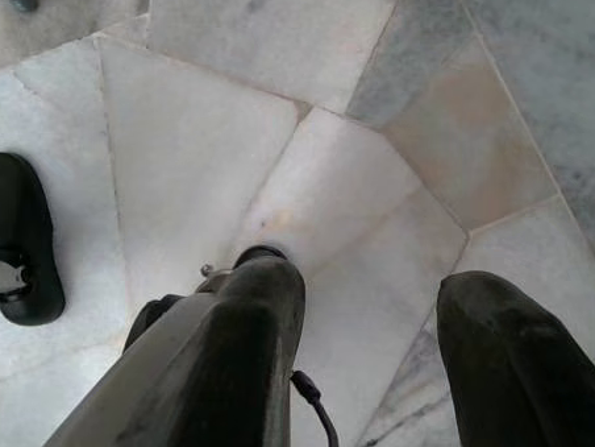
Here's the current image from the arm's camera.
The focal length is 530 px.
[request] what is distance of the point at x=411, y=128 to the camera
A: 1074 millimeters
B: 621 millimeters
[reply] B
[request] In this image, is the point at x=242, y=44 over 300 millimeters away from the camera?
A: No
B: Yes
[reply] B
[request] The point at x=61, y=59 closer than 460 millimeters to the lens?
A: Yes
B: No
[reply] B
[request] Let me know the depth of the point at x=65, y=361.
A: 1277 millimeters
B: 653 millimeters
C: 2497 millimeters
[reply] B
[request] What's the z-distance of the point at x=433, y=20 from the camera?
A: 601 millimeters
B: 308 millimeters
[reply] A
